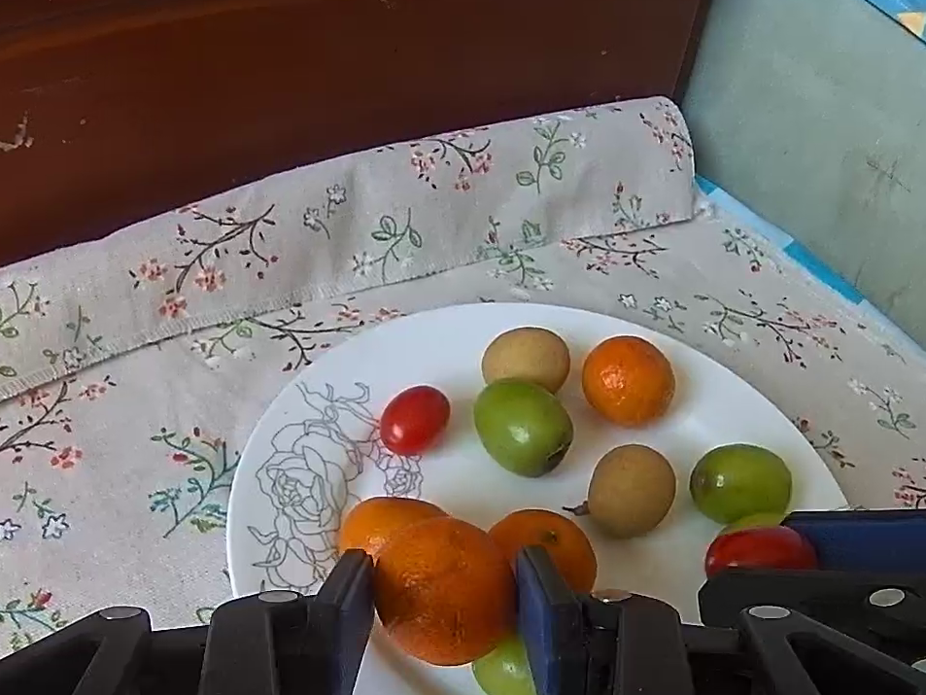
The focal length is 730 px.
1. Does a leftward nudge carry the white plate near (294,468) toward the centre or away from the centre of the image?
Away from the centre.
2. Would the dark wooden cabinet near (276,59) be on the left or right hand side of a person facing the camera head-on?
Right.
